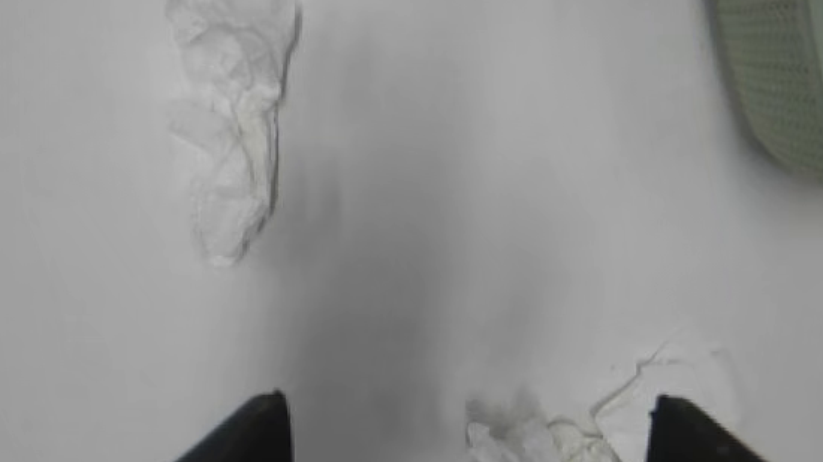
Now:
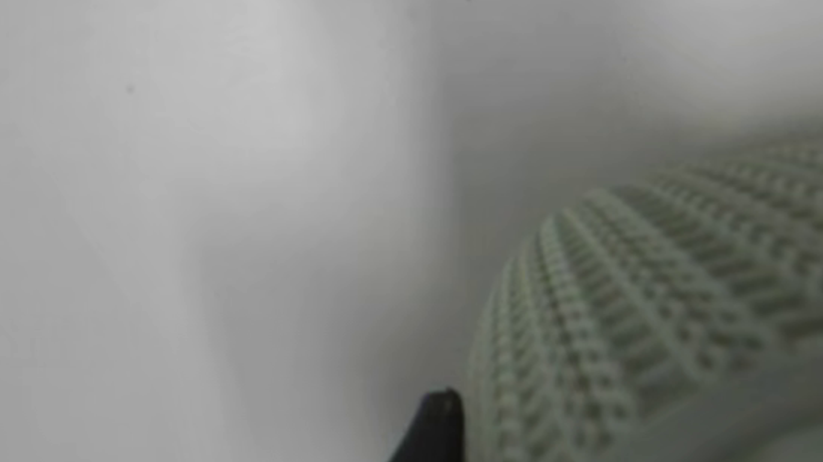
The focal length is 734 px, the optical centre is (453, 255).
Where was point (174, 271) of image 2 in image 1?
[477, 133]
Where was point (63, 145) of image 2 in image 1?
[451, 44]
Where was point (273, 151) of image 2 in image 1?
[555, 79]
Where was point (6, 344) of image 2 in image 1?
[367, 152]
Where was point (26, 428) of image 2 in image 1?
[353, 209]
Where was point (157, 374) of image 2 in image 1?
[442, 195]
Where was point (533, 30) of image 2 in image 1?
[701, 53]
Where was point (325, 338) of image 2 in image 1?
[542, 198]
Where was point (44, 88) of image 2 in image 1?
[455, 11]
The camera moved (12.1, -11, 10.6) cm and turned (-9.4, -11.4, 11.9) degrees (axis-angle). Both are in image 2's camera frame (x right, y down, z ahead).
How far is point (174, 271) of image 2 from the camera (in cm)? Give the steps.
In image 1: (477, 133)
Lens distortion: small
Without the rotation = (477, 133) rotated by (9.4, 11.4, -11.9) degrees = (589, -18)
Parallax in x = 589 − 174 = 415 px
Pixels from centre = 589 − 453 = 136 px
Depth = (focal length × move right − pixels from centre × move ahead) ÷ parallax = (734 × 12.1 − 136 × 10.6) ÷ 415 = (8881.4 − 1441.6) ÷ 415 = 7439.8 ÷ 415 = 17.9 cm
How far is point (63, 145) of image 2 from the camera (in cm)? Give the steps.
In image 1: (451, 44)
Lens distortion: small
Without the rotation = (451, 44) rotated by (9.4, 11.4, -11.9) degrees = (542, -108)
Parallax in x = 542 − 63 = 479 px
Pixels from centre = 542 − 453 = 89 px
Depth = (focal length × move right − pixels from centre × move ahead) ÷ parallax = (734 × 12.1 − 89 × 10.6) ÷ 479 = (8881.4 − 943.4) ÷ 479 = 7938 ÷ 479 = 16.6 cm
